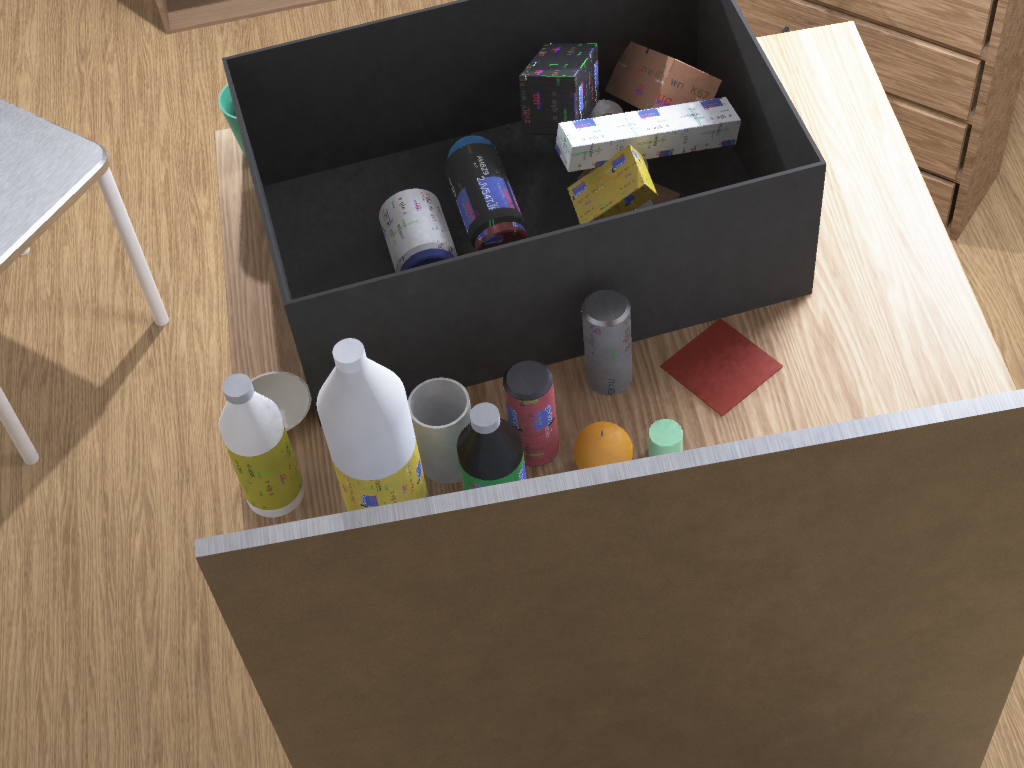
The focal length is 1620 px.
Q: Estimate the camera's range to point (629, 90).
1: 4.3 ft
2: 6.6 ft
A: 2
Q: Estimate the camera's range to the can at pixel (532, 410).
1: 2.8 ft
2: 5.6 ft
A: 2
Q: Estimate the camera's range to the jar at pixel (484, 196).
1: 6.3 ft
2: 4.1 ft
A: 1
Q: Estimate the camera's range to the cylinder at pixel (664, 437).
1: 5.8 ft
2: 8.2 ft
A: 1
Q: Estimate the camera's range to point (731, 210).
1: 13.8 ft
2: 5.8 ft
3: 8.9 ft
4: 21.4 ft
A: 2
Q: Estimate the camera's range to point (711, 272).
1: 9.2 ft
2: 6.0 ft
A: 2
Q: Need depth of point (565, 295) from the camera.
1: 12.2 ft
2: 1.4 ft
3: 5.9 ft
4: 2.8 ft
A: 3
Q: For this image, determine the depth of the box at pixel (613, 187).
1: 6.1 ft
2: 11.5 ft
3: 3.2 ft
A: 1
